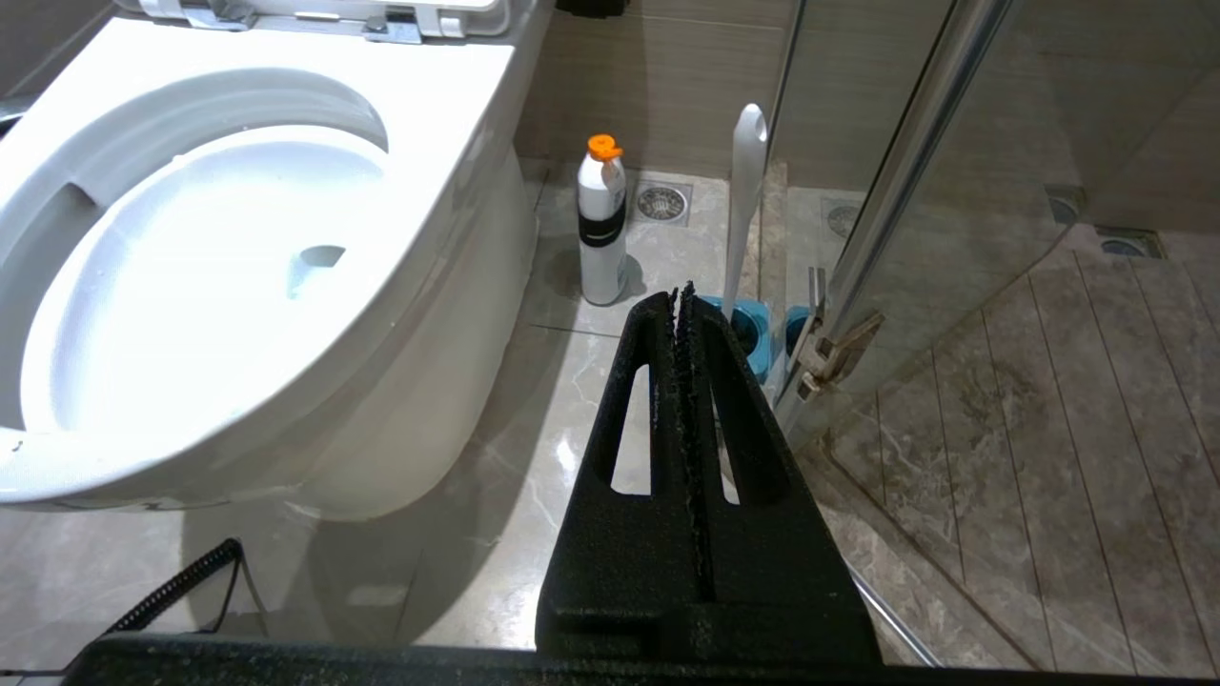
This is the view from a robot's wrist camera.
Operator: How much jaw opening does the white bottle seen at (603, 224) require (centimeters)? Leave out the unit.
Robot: 6.2
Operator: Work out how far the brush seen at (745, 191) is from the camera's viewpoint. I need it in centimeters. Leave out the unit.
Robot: 51.0
